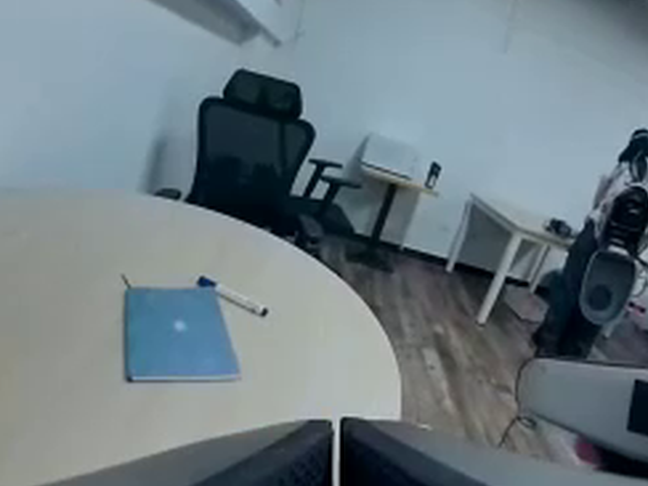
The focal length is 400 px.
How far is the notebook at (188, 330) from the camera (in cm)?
61.2
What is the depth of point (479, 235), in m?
3.709
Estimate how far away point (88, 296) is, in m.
0.585
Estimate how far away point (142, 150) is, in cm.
164.0
